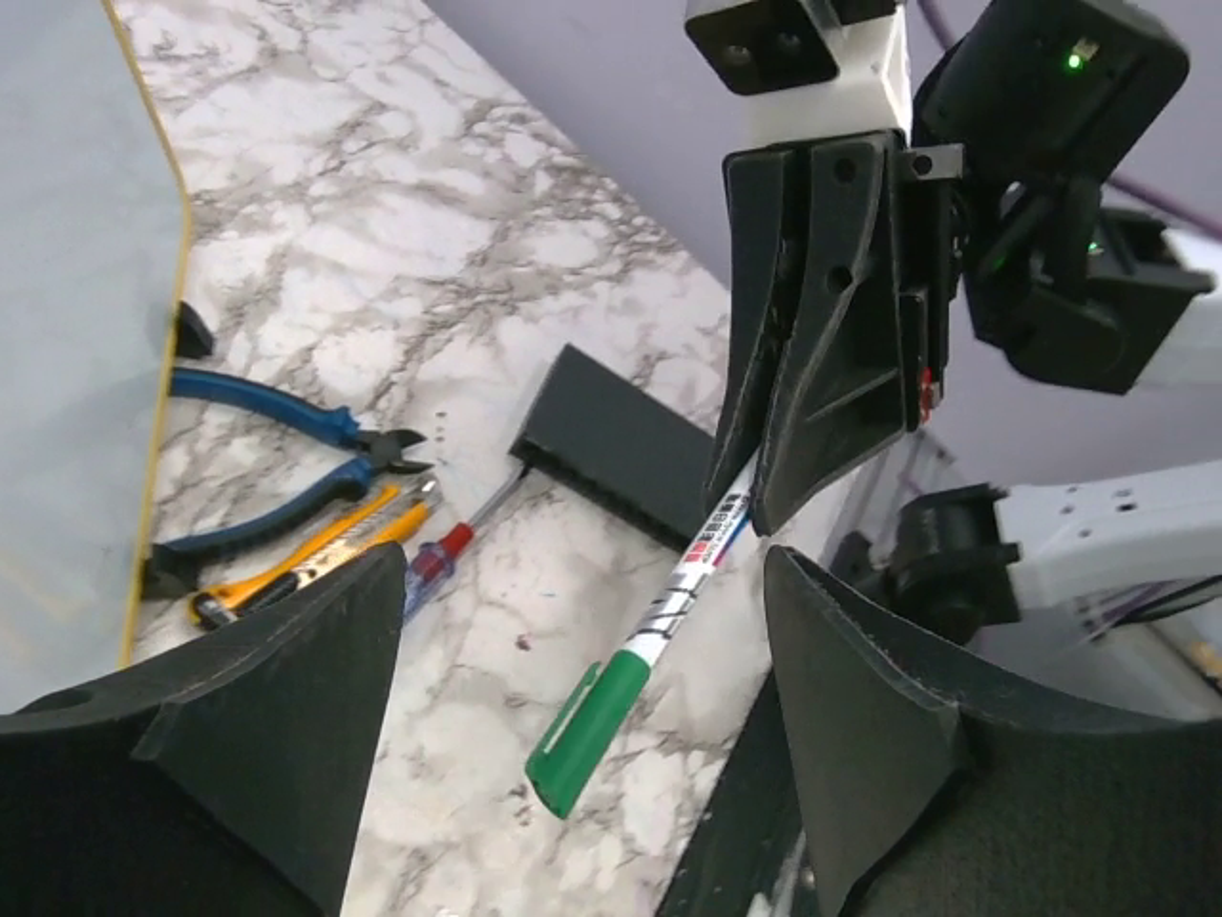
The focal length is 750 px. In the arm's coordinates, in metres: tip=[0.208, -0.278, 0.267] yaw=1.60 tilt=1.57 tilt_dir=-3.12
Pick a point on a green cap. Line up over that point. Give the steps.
Green cap: pixel (569, 749)
Going straight down, the gripper lands at: (304, 838)
Error right in the image ~ 0.020 m
Error up in the image ~ -0.020 m (measured in the arm's xy plane; from this camera angle, the point appears above the landing spot)
Image right, in the arm's axes = (cos(yaw), sin(yaw)) = (cos(1.60), sin(1.60)) = (-0.029, 1.000)
Image up, in the arm's axes = (-sin(yaw), cos(yaw)) = (-1.000, -0.029)
Move = error right * image right + error up * image up = 0.020 * (-0.029, 1.000) + (-0.020) * (-1.000, -0.029) = (0.019, 0.021) m
New position = tip + move = (0.208, -0.278) + (0.019, 0.021) = (0.227, -0.257) m
Length of the move = sqrt(0.019**2 + 0.021**2) = 0.028 m
Already lined up (within 0.02 m)? 0.028 >= 0.02, so no
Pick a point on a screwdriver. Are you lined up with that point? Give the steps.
Screwdriver: pixel (430, 568)
Going straight down, the gripper lands at: (304, 838)
Error right in the image ~ 0.028 m
Error up in the image ~ 0.131 m
Image right, in the arm's axes = (cos(yaw), sin(yaw)) = (cos(1.60), sin(1.60)) = (-0.029, 1.000)
Image up, in the arm's axes = (-sin(yaw), cos(yaw)) = (-1.000, -0.029)
Move = error right * image right + error up * image up = 0.028 * (-0.029, 1.000) + 0.131 * (-1.000, -0.029) = (-0.132, 0.024) m
New position = tip + move = (0.208, -0.278) + (-0.132, 0.024) = (0.076, -0.254) m
Length of the move = sqrt((-0.132)**2 + 0.024**2) = 0.134 m
Lined up (within 0.02 m)? 0.134 >= 0.02, so no
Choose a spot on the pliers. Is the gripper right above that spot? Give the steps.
Pliers: pixel (176, 562)
Going straight down, the gripper lands at: (304, 838)
Error right in the image ~ -0.085 m
Error up in the image ~ 0.098 m
Image right, in the arm's axes = (cos(yaw), sin(yaw)) = (cos(1.60), sin(1.60)) = (-0.029, 1.000)
Image up, in the arm's axes = (-sin(yaw), cos(yaw)) = (-1.000, -0.029)
Move = error right * image right + error up * image up = -0.085 * (-0.029, 1.000) + 0.098 * (-1.000, -0.029) = (-0.096, -0.088) m
New position = tip + move = (0.208, -0.278) + (-0.096, -0.088) = (0.112, -0.366) m
Length of the move = sqrt((-0.096)**2 + (-0.088)**2) = 0.130 m
Lined up (within 0.02 m)? 0.130 >= 0.02, so no
